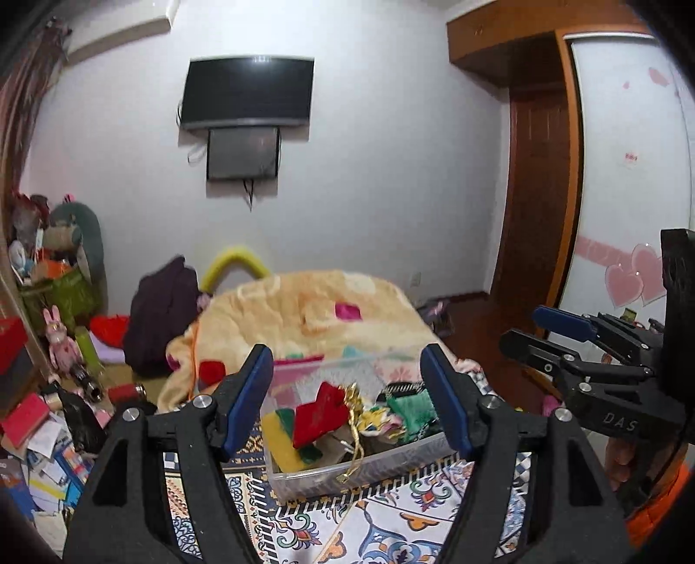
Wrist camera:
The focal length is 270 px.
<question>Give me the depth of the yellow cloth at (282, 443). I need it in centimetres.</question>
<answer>Roughly 20.2 cm</answer>
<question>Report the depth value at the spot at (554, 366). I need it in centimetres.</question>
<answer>Roughly 10.7 cm</answer>
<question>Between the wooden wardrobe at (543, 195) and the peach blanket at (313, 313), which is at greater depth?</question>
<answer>The wooden wardrobe</answer>
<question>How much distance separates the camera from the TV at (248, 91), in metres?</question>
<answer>Roughly 1.097 m</answer>
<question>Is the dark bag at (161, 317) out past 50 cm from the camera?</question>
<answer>Yes</answer>
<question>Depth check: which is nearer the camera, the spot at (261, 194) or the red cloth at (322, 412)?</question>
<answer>The red cloth at (322, 412)</answer>
